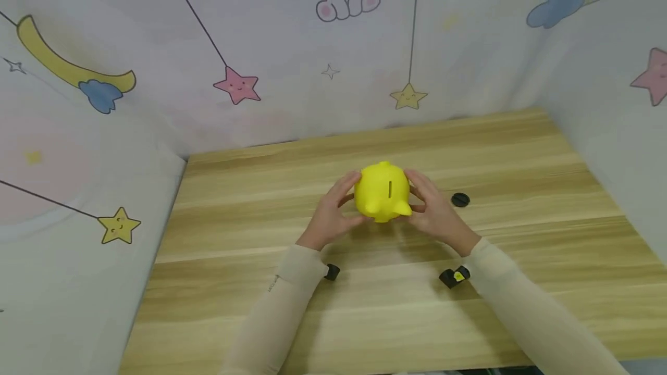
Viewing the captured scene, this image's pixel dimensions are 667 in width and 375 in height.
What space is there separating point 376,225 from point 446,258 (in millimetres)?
156

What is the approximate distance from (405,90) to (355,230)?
39.4 cm

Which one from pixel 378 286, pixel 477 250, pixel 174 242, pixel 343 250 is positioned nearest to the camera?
pixel 477 250

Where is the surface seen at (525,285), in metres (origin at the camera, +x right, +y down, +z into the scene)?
(0.271, 0.157, 0.368)

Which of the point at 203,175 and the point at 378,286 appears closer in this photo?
the point at 378,286

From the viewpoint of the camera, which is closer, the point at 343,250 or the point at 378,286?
the point at 378,286

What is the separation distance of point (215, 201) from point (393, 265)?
455 millimetres

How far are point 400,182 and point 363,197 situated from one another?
0.226 ft

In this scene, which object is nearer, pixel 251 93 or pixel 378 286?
pixel 378 286

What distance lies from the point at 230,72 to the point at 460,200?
1.955 feet

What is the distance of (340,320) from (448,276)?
21.0 centimetres

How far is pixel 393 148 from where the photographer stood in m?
0.643

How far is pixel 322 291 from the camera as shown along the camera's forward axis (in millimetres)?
491

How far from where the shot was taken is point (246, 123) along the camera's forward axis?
67.2 centimetres

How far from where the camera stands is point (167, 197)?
0.654 m

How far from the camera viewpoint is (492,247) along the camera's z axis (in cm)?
38.1

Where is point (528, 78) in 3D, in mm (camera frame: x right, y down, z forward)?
(438, -278, 586)

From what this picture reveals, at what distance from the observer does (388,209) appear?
1.402 feet

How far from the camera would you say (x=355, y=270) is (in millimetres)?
506

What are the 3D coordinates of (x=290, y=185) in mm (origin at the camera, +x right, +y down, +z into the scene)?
(-115, -5, 618)

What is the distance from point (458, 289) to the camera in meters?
0.477

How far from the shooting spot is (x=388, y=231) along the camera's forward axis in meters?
0.543

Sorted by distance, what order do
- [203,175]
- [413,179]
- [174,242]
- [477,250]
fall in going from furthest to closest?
[203,175]
[174,242]
[413,179]
[477,250]
